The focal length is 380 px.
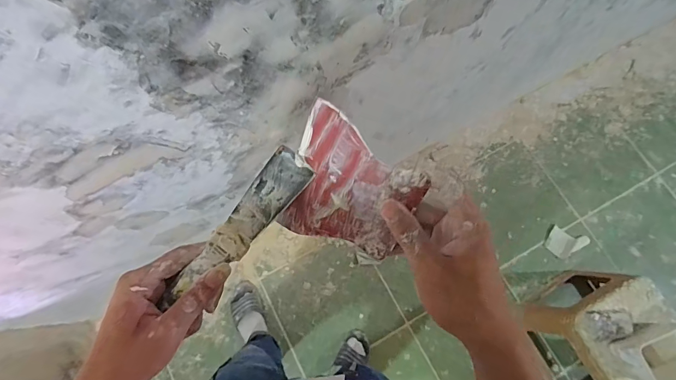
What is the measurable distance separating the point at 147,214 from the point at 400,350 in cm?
94.6

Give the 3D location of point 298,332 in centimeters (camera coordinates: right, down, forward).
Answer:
(-13.9, 51.5, 139.7)

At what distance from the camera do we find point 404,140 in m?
1.276

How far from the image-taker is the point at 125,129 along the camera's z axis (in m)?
0.590

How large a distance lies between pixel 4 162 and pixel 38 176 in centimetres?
6.0

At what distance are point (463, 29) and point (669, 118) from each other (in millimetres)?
1489

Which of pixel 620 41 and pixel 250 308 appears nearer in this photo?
pixel 250 308

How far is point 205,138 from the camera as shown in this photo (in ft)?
2.376

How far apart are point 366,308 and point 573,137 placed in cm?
114.7

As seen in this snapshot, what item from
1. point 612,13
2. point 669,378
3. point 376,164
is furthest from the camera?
point 612,13

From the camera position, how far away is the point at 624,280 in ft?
3.706

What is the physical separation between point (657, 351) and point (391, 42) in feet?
3.750

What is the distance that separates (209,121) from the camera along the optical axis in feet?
2.247

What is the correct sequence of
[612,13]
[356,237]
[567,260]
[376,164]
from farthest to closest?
[567,260], [612,13], [356,237], [376,164]

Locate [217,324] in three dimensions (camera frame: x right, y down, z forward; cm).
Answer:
(-43.8, 49.1, 142.4)

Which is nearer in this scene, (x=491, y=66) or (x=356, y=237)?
(x=356, y=237)

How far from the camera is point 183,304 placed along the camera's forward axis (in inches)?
12.04

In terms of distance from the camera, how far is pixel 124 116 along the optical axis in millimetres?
562

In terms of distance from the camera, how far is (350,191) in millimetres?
304

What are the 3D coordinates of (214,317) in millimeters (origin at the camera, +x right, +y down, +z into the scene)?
(-444, 462, 1414)

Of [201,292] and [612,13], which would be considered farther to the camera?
[612,13]

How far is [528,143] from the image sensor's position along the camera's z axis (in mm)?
1650

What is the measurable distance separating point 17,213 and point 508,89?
1482 mm
